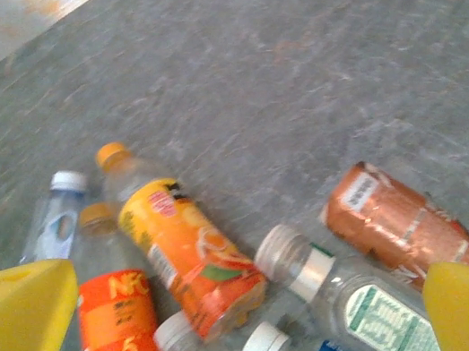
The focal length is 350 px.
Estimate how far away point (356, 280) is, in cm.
22.4
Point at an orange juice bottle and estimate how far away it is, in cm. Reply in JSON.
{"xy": [216, 284], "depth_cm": 24.5}
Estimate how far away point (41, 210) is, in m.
0.40
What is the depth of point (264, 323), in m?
0.25
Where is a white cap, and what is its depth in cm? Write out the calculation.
Location: (65, 179)
Opposite edges: (52, 179), (86, 182)
Size in the image = √((86 - 52)² + (182 - 179)²) = 34 px
Real size ≈ 3.4 cm
Depth = focal length × real size / size in the image = 350 × 3.4 / 34 = 35.0 cm
